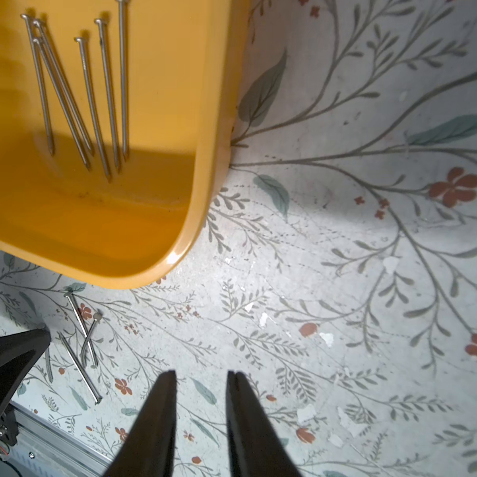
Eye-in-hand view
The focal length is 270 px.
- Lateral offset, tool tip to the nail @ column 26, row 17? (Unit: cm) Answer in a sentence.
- The lateral shift required before the jaws line up with the nail @ column 26, row 17 is 10.5 cm left.
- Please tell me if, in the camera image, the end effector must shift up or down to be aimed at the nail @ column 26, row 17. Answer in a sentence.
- In the gripper's camera frame, the direction toward the nail @ column 26, row 17 is up.
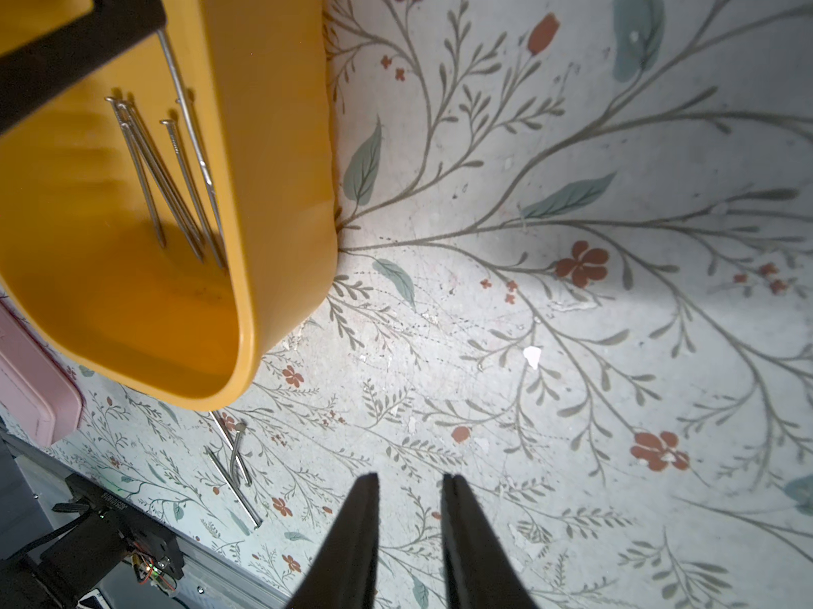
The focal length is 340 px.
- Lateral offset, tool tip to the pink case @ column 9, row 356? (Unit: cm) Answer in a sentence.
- The lateral shift required before the jaws line up with the pink case is 37.6 cm left.
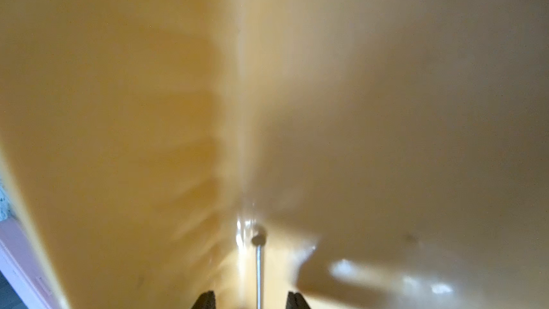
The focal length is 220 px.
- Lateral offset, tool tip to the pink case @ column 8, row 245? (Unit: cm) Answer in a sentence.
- The lateral shift required before the jaws line up with the pink case is 30.2 cm left.
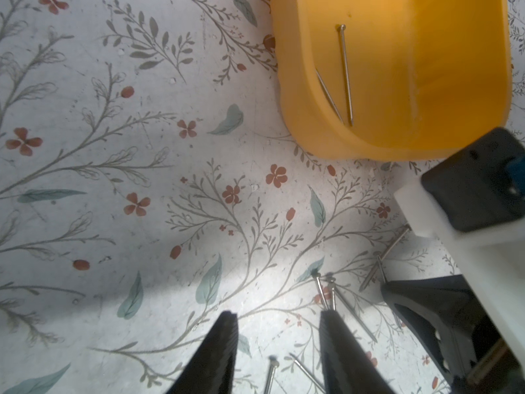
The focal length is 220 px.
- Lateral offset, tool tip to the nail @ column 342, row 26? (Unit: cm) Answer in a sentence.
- The lateral shift required before the jaws line up with the nail @ column 342, row 26 is 5.5 cm right.
